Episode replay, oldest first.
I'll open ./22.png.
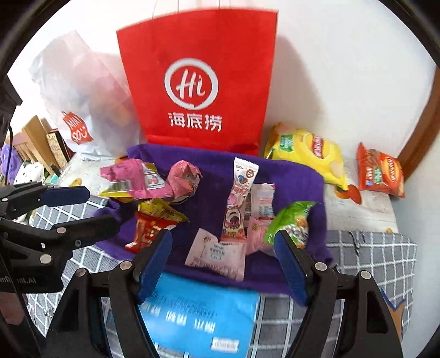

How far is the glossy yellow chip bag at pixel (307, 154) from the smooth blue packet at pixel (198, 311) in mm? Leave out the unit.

305

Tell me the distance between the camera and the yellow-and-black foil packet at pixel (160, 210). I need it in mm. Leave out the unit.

208

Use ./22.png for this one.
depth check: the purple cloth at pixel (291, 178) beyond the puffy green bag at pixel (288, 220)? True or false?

true

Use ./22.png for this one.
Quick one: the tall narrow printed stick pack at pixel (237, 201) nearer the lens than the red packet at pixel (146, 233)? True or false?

false

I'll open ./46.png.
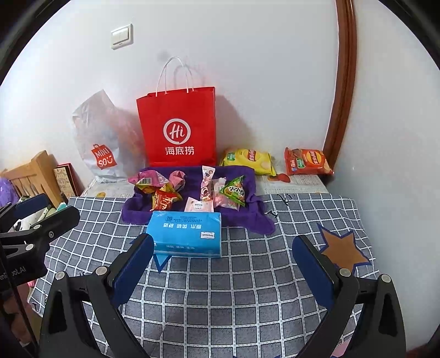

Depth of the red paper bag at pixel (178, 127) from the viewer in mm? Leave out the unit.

463

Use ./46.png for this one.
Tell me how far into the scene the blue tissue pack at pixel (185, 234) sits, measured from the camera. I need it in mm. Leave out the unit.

311

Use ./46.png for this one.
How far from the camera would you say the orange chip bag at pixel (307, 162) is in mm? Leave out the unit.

570

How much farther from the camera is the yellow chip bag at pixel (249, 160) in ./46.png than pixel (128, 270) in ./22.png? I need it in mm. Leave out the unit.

500

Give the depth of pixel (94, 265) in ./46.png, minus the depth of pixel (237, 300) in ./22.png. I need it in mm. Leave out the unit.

142

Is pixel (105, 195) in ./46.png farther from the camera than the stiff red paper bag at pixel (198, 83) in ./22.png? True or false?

true

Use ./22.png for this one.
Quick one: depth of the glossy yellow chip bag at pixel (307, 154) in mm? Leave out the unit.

292

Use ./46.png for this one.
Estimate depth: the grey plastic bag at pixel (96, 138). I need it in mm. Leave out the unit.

403

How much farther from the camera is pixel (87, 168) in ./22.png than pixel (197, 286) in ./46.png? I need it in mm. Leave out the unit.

42

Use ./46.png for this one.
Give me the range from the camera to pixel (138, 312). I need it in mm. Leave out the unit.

221

